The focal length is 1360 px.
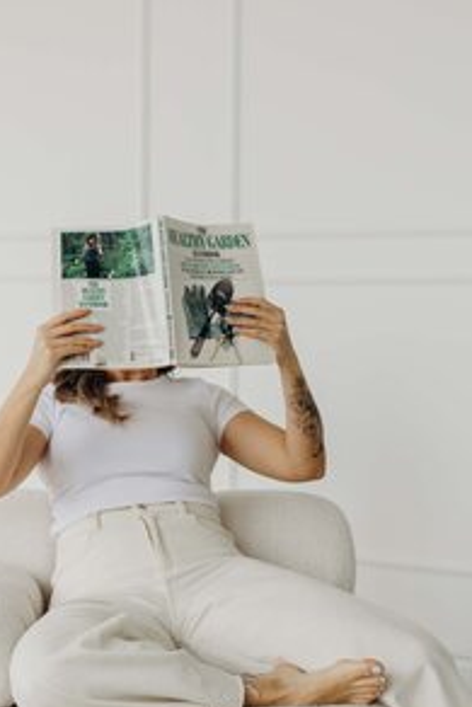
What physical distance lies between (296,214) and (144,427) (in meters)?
1.17

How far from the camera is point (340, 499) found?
3430mm

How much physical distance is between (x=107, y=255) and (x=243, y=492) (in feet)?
1.75

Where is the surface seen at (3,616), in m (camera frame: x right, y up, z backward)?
(-0.35, -0.40, -2.08)

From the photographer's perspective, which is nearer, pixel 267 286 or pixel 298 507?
pixel 298 507

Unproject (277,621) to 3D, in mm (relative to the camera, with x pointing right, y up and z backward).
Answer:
(64, -417, -2128)

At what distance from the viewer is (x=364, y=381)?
3.37 meters

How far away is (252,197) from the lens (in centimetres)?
353

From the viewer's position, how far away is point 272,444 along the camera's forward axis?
2533mm

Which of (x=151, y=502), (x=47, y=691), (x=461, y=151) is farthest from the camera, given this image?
(x=461, y=151)

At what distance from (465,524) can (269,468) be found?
0.88 metres

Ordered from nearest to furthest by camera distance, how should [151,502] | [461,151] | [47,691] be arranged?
[47,691] < [151,502] < [461,151]

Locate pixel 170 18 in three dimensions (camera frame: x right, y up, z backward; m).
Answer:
(-0.18, 0.91, -3.67)

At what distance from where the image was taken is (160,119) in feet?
12.1

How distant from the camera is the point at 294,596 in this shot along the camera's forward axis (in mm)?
2147

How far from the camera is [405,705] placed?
199cm

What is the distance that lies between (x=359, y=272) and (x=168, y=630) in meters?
1.41

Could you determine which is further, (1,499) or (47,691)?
(1,499)

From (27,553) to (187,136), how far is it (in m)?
1.56

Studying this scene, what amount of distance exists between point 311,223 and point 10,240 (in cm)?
101

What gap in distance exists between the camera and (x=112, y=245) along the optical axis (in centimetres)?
230

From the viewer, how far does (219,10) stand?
3581 millimetres

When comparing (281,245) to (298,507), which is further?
(281,245)
